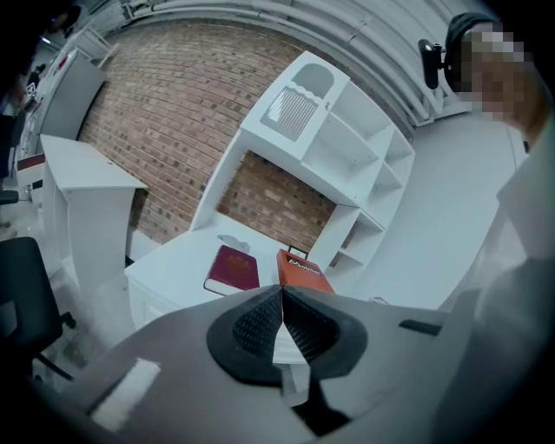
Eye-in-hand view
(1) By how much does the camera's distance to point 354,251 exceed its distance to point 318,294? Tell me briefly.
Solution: My estimate is 76.8 cm.
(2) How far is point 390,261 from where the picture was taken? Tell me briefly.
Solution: About 83.6 cm.
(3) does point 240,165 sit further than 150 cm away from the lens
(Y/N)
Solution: N
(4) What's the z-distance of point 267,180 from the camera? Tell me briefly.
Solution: Roughly 83.9 cm from the viewpoint.
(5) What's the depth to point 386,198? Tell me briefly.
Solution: 76.1 cm from the camera.
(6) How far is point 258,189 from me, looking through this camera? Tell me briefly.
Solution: The camera is 84.6 cm from point 258,189.
